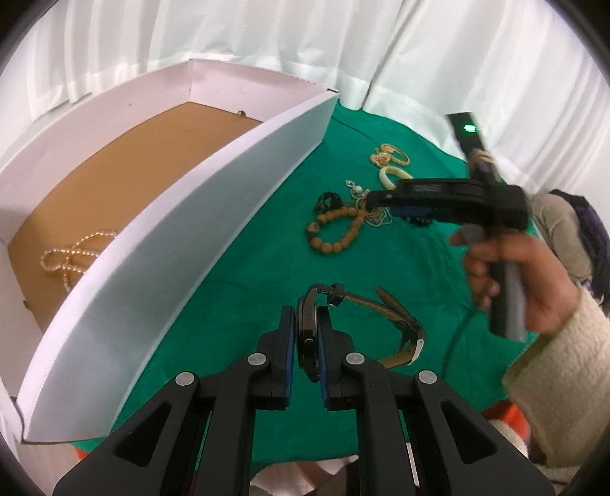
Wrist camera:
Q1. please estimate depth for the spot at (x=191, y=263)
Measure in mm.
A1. About 158 mm.

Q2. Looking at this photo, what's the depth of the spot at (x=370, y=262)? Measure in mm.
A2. About 241 mm.

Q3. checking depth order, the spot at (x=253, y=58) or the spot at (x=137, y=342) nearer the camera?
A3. The spot at (x=137, y=342).

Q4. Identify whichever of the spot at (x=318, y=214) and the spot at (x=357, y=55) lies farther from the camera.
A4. The spot at (x=357, y=55).

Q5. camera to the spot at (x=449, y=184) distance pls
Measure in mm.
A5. About 147 mm.

